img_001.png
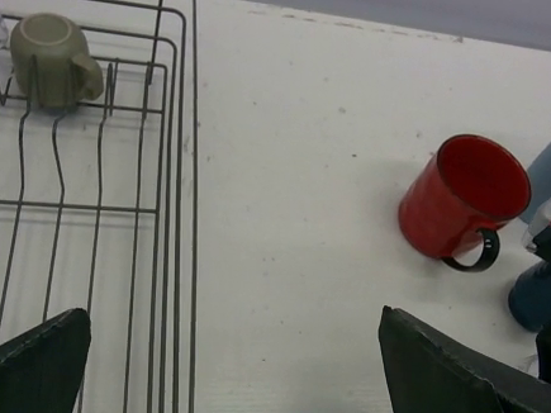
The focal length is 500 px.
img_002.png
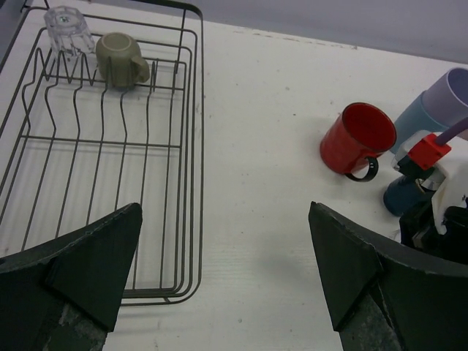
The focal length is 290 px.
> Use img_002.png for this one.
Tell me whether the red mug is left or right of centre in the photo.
right
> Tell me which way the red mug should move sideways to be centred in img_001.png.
left
